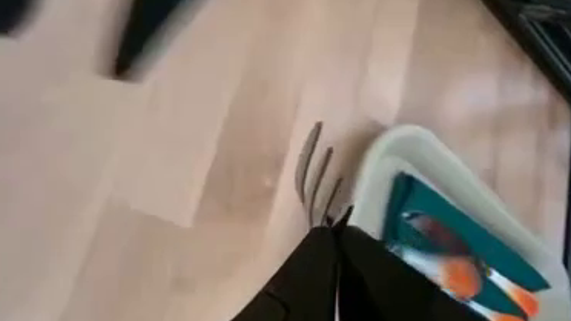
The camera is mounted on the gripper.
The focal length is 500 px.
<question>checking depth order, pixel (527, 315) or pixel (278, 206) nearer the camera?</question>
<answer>pixel (278, 206)</answer>
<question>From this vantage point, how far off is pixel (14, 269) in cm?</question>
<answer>about 20.2 centimeters</answer>
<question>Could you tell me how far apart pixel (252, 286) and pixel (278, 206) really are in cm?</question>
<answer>about 5.0 centimeters</answer>
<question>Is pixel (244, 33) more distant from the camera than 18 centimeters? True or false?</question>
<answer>true</answer>
